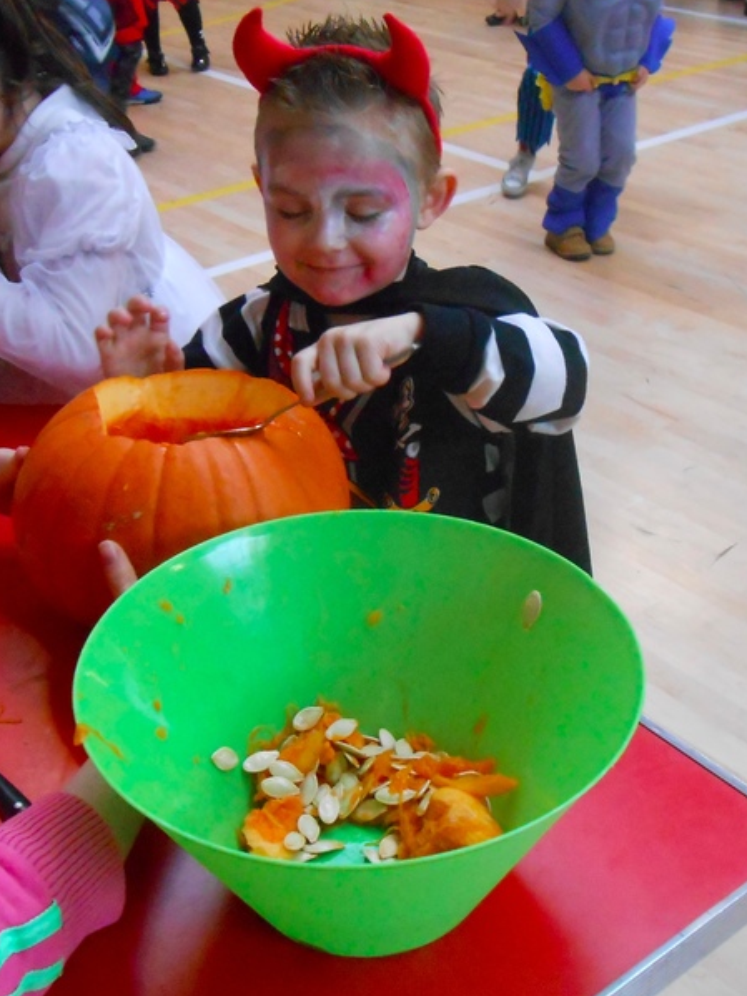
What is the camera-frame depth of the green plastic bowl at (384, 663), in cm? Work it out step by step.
Edges: (548, 549), (223, 884)
Real size across the view ≈ 30.4 cm
Size in the image = sqrt((548 - 223)^2 + (884 - 549)^2) = 467 px
Focal length ≈ 1130 px
Depth = focal length * real size / size in the image = 1130 * 30.4 / 467 = 73.6 cm
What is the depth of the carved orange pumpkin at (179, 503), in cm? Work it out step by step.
Edges: (17, 556), (322, 420)
Real size across the view ≈ 26.0 cm
Size in the image = sqrt((322 - 17)^2 + (556 - 420)^2) = 334 px
Depth = focal length * real size / size in the image = 1130 * 26.0 / 334 = 88.0 cm
